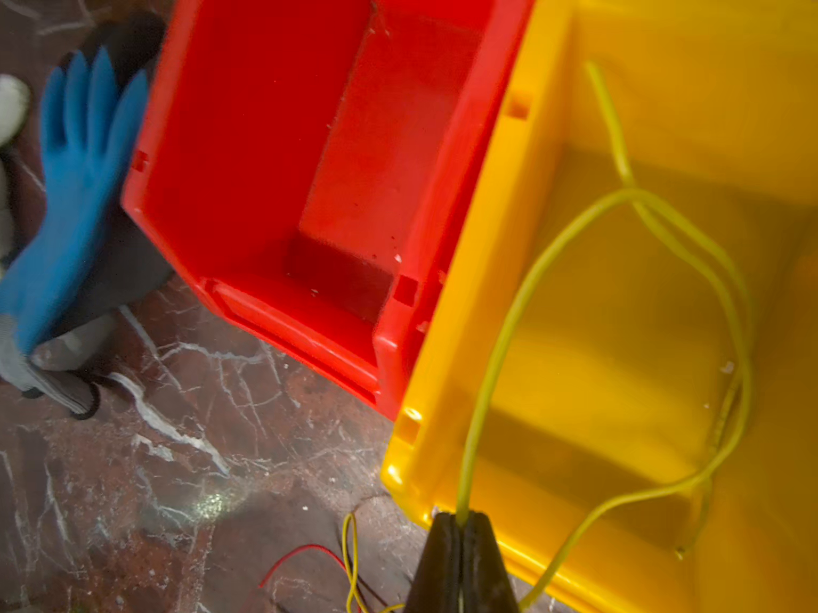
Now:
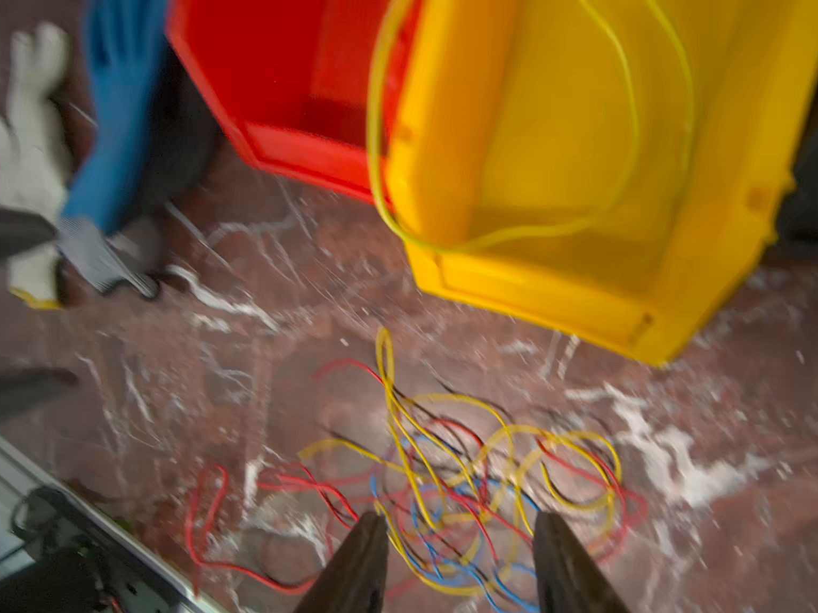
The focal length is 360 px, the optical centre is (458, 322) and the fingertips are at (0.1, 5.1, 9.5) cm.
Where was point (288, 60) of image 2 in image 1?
[275, 201]
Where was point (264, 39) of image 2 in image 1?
[247, 187]
